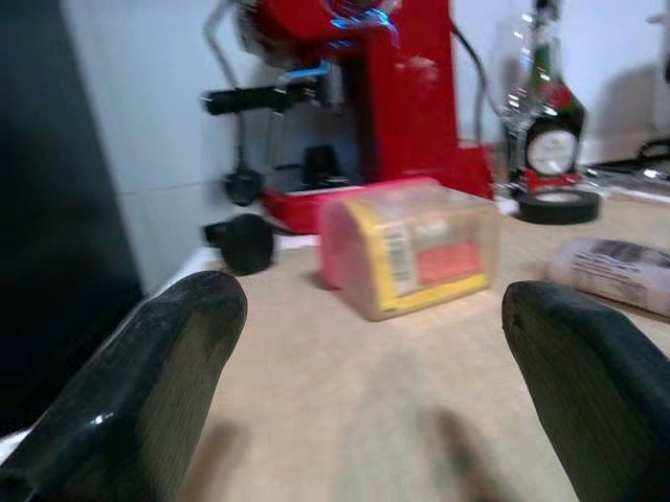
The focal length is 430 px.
the spot at pixel (x=132, y=389) camera range:
5.8cm
measured depth of the spot at pixel (x=544, y=35):
51.2cm
range to the spot at pixel (x=393, y=167):
43.6cm
the spot at pixel (x=226, y=325)-the spot at pixel (x=214, y=468) closer to camera:
The spot at pixel (x=226, y=325)
lens-to-spot at pixel (x=655, y=183) distance:
44.6cm
straight-line distance the spot at pixel (x=393, y=167) to the spot at pixel (x=132, y=389):
40.1cm
